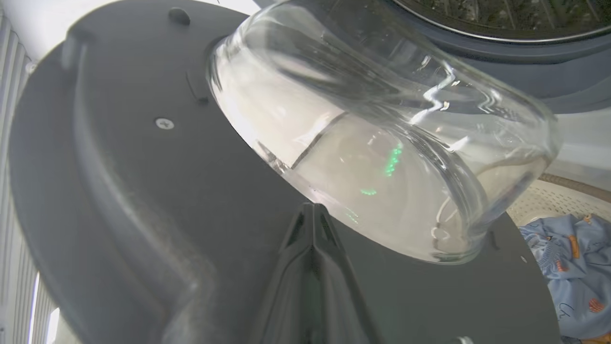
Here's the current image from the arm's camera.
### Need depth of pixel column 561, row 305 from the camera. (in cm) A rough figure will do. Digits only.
30

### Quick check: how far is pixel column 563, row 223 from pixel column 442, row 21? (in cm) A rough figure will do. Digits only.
36

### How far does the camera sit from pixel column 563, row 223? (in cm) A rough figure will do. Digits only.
35

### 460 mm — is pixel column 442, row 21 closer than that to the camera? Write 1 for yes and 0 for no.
1

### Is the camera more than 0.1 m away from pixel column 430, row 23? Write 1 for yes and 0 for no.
1

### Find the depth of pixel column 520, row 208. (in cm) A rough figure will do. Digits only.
44

